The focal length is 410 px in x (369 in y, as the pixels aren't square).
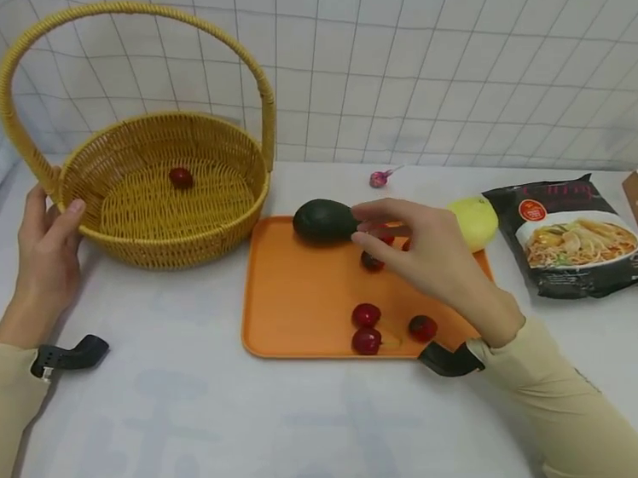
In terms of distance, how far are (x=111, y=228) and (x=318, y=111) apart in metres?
0.33

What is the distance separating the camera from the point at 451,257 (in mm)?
364

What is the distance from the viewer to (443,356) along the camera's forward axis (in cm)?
38.8

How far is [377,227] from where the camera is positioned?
46.5 centimetres

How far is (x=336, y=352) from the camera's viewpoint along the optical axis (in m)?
0.45

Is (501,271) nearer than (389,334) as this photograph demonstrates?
No

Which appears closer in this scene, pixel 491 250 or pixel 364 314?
pixel 364 314

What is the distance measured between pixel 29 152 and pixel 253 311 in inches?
11.43

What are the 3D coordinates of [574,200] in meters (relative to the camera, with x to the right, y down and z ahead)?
(0.335, -0.055, 0.538)

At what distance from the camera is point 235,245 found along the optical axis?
52.2 cm

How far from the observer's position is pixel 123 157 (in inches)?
23.13

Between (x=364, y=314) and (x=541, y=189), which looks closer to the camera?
(x=364, y=314)

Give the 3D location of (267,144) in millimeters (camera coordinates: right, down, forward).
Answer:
(-61, -122, 490)

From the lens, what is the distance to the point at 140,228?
53.6 cm

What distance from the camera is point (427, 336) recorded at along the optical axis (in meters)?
0.45

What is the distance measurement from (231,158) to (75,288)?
0.943 ft

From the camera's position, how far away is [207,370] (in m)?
0.43

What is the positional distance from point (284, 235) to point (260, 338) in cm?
15.6

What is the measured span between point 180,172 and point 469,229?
0.39 meters

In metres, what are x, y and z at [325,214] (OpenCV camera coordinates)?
(0.008, -0.033, 0.512)

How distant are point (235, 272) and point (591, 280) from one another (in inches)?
17.22
